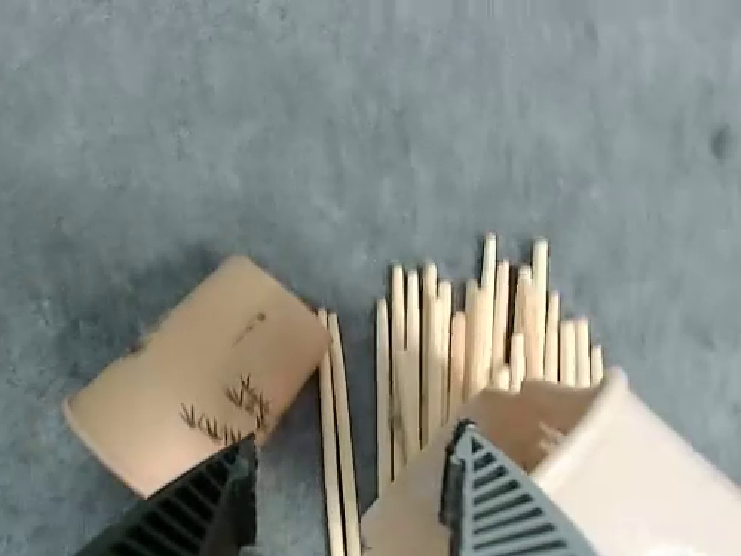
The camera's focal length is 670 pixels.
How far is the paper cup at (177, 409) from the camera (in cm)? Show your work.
True size: about 8.8 cm
Opposite edges: (110, 469), (302, 300)
Size in the image = sqrt((302 - 110)^2 + (469 - 300)^2) = 256 px
Distance from the camera = focal length * true size / size in the image = 670 * 8.8 / 256 = 23.0 cm
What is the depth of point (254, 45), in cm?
31.0
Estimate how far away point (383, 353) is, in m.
0.280
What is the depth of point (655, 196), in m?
0.267
